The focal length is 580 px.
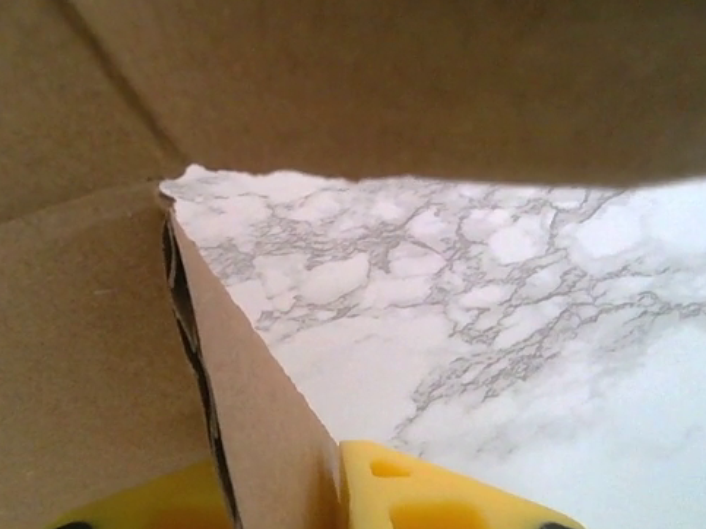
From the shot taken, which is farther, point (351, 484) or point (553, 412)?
point (553, 412)

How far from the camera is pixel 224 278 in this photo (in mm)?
315

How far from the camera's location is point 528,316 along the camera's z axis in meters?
0.273

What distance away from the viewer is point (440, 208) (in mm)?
314

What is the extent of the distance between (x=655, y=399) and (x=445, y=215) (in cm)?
12.9

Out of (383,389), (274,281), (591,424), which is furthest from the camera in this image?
(274,281)

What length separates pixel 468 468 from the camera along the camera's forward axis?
0.242 meters

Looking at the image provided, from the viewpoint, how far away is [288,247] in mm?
317

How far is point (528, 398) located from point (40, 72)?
23.4 centimetres

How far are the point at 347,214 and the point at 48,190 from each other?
253mm

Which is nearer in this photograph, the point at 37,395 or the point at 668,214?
the point at 37,395

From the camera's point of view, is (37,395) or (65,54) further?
(37,395)

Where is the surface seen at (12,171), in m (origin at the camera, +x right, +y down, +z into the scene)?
(-0.044, -0.012, 0.071)

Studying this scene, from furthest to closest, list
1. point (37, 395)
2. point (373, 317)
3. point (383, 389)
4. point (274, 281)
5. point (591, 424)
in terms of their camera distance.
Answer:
point (274, 281) → point (373, 317) → point (383, 389) → point (591, 424) → point (37, 395)

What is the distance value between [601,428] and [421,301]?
94 mm

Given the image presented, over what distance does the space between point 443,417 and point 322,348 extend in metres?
0.066

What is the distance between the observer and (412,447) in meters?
0.250

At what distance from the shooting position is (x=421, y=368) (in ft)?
0.879

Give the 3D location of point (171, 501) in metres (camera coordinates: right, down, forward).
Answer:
(-0.022, 0.029, 0.070)

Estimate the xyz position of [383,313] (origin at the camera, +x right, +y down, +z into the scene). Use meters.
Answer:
(0.015, 0.024, 0.287)

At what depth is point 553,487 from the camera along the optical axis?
0.764 feet

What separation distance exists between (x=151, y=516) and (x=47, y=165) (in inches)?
1.79

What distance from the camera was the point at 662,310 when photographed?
0.263m
